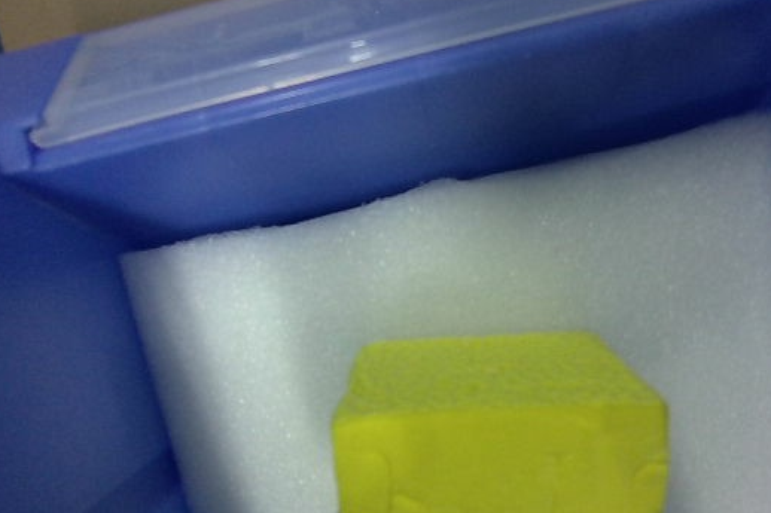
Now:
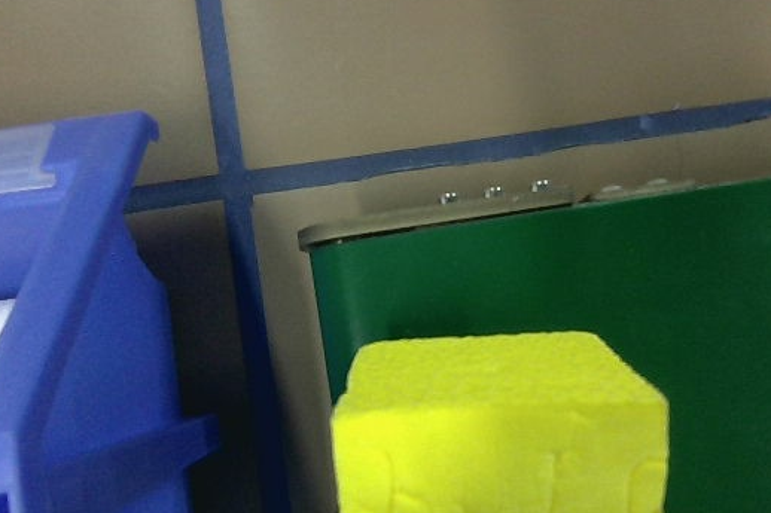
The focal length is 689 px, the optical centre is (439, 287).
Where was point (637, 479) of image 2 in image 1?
moved
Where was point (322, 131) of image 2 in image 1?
out of view
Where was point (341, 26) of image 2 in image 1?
out of view
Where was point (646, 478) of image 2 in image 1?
moved
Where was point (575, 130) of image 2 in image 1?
out of view
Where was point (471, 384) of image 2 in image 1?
moved
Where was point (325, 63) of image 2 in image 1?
out of view
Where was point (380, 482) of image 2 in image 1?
moved
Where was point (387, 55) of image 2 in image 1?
out of view
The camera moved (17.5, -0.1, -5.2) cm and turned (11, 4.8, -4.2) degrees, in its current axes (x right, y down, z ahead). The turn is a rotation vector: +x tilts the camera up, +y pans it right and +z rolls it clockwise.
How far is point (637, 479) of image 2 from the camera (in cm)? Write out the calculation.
Match in image 1: it moved, so can't triangulate
Depth ≈ 12.7 cm
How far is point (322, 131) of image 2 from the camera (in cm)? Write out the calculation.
Match in image 1: out of view, so can't triangulate
Depth ≈ 27.4 cm
